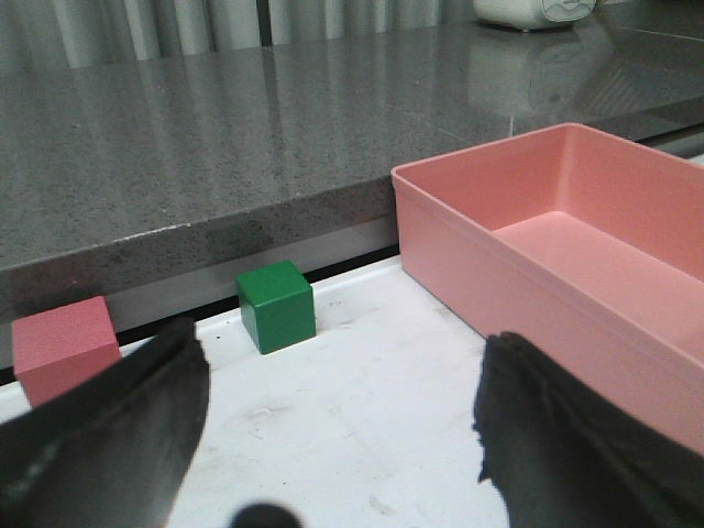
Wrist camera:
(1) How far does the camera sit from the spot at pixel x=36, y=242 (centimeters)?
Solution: 39.8 centimeters
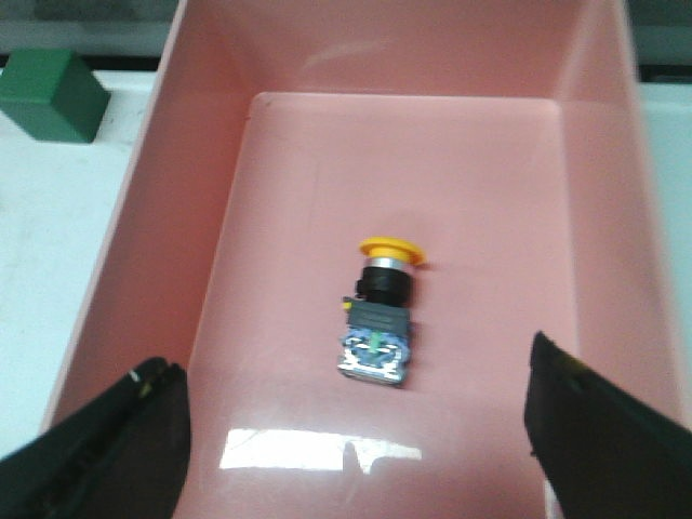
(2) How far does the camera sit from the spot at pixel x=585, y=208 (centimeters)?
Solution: 29.8 centimeters
